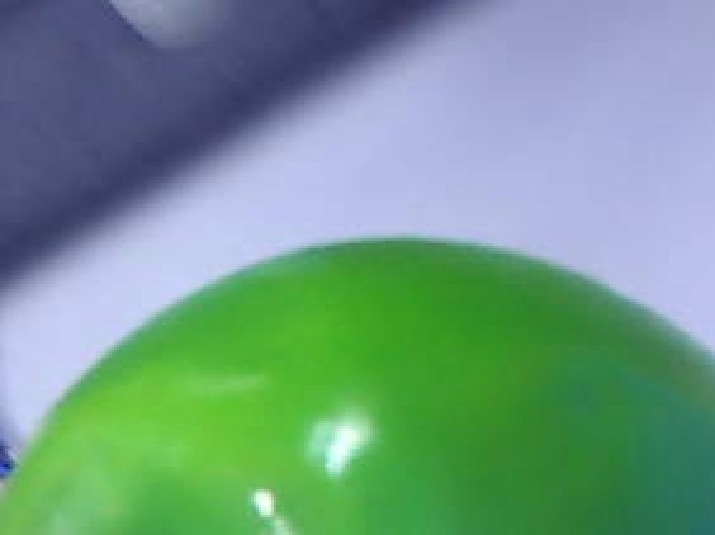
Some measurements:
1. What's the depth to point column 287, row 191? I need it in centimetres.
42.5 centimetres.
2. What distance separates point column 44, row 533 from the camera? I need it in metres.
0.090 metres.
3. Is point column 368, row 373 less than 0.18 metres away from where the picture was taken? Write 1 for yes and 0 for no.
1
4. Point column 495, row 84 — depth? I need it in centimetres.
39.4 centimetres.
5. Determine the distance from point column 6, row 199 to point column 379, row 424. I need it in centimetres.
41.9 centimetres.
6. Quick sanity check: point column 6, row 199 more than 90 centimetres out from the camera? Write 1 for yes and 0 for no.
0
